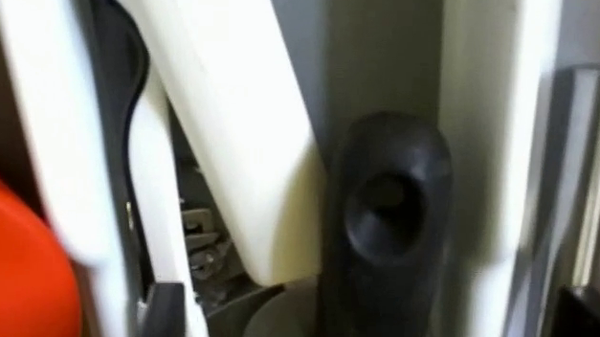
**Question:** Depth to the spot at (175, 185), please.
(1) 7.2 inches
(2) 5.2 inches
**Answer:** (1) 7.2 inches

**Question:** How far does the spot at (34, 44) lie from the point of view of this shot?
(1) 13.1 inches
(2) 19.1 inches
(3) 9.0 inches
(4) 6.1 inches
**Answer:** (4) 6.1 inches

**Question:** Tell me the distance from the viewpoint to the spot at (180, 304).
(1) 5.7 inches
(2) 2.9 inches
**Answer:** (1) 5.7 inches

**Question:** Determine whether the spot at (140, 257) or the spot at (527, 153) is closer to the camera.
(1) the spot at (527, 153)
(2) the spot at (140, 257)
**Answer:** (1) the spot at (527, 153)

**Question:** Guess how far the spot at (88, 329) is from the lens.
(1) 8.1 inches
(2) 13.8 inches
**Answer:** (1) 8.1 inches

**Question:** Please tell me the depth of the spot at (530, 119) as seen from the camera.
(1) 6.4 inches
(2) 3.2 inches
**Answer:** (1) 6.4 inches

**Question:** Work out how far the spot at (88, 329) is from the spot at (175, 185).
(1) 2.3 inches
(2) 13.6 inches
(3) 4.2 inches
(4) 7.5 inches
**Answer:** (1) 2.3 inches

